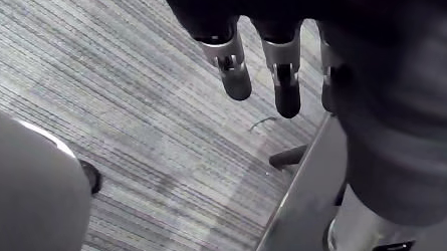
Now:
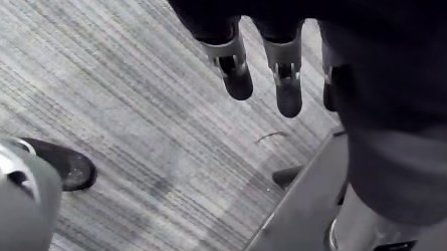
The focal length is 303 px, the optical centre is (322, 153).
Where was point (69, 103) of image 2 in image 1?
[64, 112]
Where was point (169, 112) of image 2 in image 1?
[162, 110]
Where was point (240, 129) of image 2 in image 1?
[233, 118]
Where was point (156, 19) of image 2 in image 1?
[135, 18]
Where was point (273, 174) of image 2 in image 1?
[270, 158]
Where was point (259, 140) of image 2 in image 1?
[252, 127]
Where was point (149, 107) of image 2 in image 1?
[142, 107]
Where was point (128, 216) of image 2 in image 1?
[139, 214]
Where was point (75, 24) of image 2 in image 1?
[56, 31]
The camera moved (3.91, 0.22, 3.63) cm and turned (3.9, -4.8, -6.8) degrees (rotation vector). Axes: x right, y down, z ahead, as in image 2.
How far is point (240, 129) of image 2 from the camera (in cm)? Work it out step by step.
Match in image 1: (233, 118)
Lens distortion: small
Without the rotation = (233, 118) rotated by (-3.9, 4.8, 6.8) degrees = (264, 131)
Disparity in x = 264 - 240 = 24 px
Pixels from centre = 264 - 322 = -58 px
Depth = (focal length * move right - pixels from centre * move ahead) / disparity = (303 * 3.91 - (-58) * 3.63) / 24 = (1184.73 - (-210.54)) / 24 = 1395.27 / 24 = 58.1 cm
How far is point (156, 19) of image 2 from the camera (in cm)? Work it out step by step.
Match in image 1: (135, 18)
Lens distortion: small
Without the rotation = (135, 18) rotated by (-3.9, 4.8, 6.8) degrees = (188, 29)
Disparity in x = 188 - 156 = 32 px
Pixels from centre = 188 - 322 = -134 px
Depth = (focal length * move right - pixels from centre * move ahead) / disparity = (303 * 3.91 - (-134) * 3.63) / 32 = (1184.73 - (-486.42)) / 32 = 1671.15 / 32 = 52.2 cm
